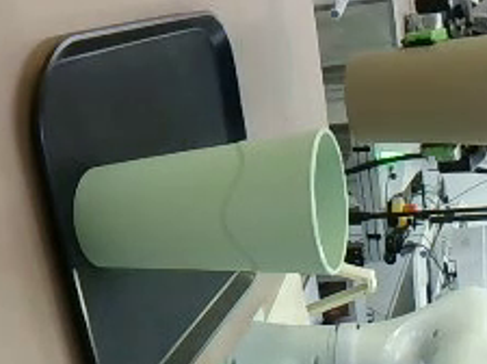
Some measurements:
How wide is the mint cup at pixel (260, 206) where the fingers would close on it?
[A] 70 millimetres
[B] 103 millimetres
[C] 47 millimetres
Answer: [A] 70 millimetres
how long is the mint cup at pixel (260, 206) actually, not in the image
[A] 168 millimetres
[B] 352 millimetres
Answer: [A] 168 millimetres
Say which is nearer to the lens: the mint cup at pixel (260, 206) or the black tray at pixel (137, 92).
[A] the mint cup
[B] the black tray
Answer: [A] the mint cup
